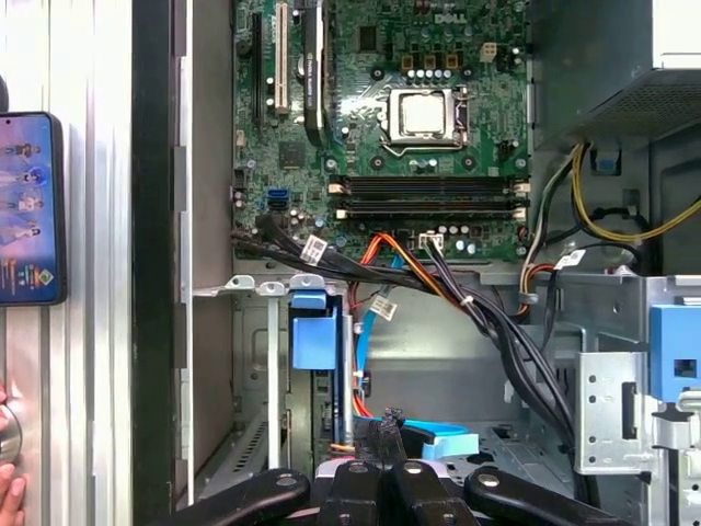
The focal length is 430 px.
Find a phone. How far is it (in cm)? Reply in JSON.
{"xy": [33, 224], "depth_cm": 37.0}
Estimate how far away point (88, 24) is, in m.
0.38
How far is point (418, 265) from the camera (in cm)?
30.8
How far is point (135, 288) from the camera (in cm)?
20.3
